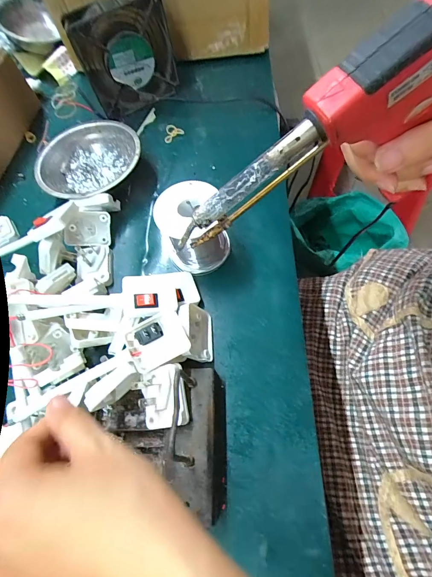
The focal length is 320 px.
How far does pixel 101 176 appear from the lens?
0.41 meters

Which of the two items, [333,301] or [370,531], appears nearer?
[370,531]

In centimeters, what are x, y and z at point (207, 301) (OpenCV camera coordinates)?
(-0.9, 1.3, 32.4)

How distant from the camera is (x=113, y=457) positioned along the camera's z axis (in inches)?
6.52

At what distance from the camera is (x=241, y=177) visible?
0.606ft

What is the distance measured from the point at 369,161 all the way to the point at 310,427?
20.7 centimetres

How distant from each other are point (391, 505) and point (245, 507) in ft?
0.61

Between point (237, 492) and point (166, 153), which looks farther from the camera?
point (166, 153)

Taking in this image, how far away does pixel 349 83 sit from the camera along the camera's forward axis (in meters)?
0.16

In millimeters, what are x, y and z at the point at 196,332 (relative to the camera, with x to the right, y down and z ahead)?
(-18, 41, 300)

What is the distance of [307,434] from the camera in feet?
0.86

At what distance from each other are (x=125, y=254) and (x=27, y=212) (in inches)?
6.86

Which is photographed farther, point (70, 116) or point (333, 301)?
point (70, 116)

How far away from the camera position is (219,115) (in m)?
0.44

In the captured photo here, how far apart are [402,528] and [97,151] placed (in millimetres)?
550

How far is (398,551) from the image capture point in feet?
1.00

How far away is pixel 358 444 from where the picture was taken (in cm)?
36.7

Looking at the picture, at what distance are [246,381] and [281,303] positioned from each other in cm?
8.1

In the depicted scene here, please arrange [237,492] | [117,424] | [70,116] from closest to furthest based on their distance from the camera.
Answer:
[237,492] → [117,424] → [70,116]

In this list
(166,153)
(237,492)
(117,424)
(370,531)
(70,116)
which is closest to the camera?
(237,492)

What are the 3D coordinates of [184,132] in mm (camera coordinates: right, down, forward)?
(-43, -213, 442)

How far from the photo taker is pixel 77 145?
0.42 m

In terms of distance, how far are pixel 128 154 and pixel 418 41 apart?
346 millimetres
